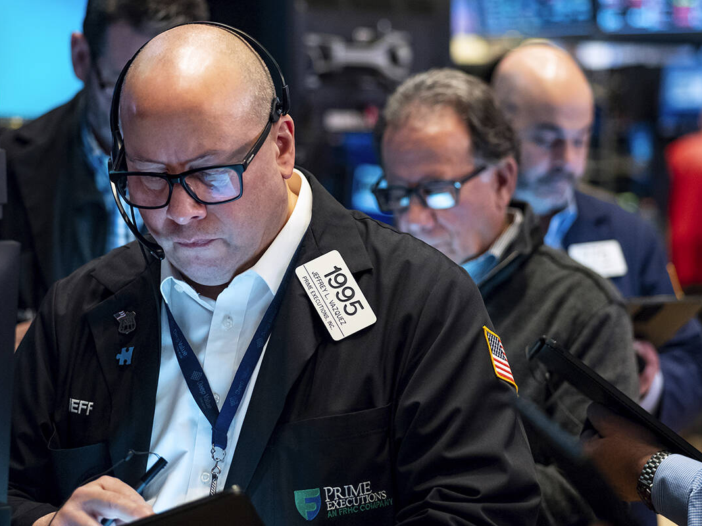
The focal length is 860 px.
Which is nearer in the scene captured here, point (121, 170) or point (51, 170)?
point (121, 170)

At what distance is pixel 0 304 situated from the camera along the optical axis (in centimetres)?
134

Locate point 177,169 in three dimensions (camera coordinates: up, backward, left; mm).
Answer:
(161, -1490, 300)

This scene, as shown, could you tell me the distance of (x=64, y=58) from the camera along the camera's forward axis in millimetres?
2979

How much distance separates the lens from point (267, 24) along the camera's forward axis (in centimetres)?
359

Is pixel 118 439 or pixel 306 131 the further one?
pixel 306 131

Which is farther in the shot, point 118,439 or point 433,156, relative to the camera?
point 433,156

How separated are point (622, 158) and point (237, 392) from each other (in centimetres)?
679

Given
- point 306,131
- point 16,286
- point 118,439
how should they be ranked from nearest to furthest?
point 16,286
point 118,439
point 306,131

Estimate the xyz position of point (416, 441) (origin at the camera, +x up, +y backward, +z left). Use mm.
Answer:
(-308, -1478, -112)

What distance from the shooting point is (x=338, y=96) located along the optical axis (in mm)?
5608

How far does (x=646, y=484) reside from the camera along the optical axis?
1606mm

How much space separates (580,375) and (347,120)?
13.6ft

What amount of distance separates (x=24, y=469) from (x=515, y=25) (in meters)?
5.93

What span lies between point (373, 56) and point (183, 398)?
13.5 ft

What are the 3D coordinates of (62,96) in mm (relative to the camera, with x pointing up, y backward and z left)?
(583, -3032, 1010)

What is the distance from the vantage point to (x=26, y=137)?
8.64ft

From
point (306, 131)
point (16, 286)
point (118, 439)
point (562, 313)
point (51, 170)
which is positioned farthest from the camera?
point (306, 131)

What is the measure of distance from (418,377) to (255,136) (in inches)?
20.3

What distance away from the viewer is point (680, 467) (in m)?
1.55

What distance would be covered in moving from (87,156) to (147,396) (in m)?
1.21

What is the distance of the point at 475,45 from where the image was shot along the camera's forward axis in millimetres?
7949

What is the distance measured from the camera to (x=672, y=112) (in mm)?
7885
